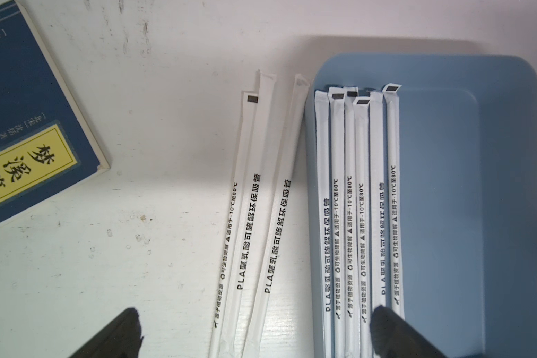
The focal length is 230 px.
With respect to the gripper tips, the lateral displacement of the yellow label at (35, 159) is 16.4 cm to the left.
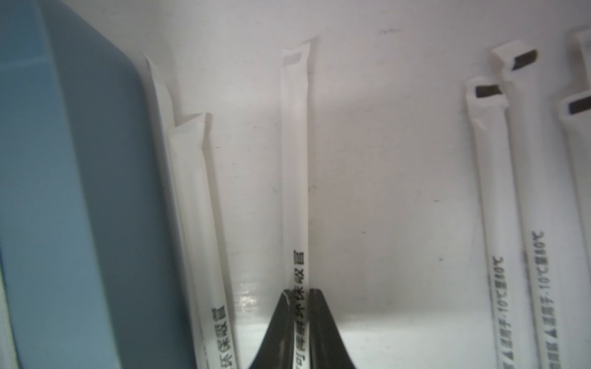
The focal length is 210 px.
With respect to the gripper tips, the lateral displacement of the blue-grey storage box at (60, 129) is 6.2 cm to the left.
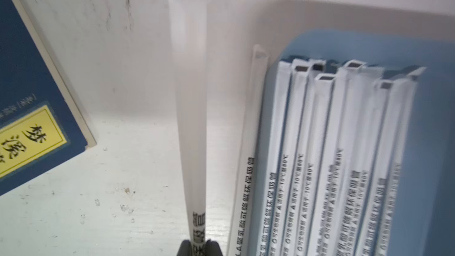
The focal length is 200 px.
With respect to the gripper tips, the lateral displacement of the blue book at (1, 124) is 15.5 cm to the left.
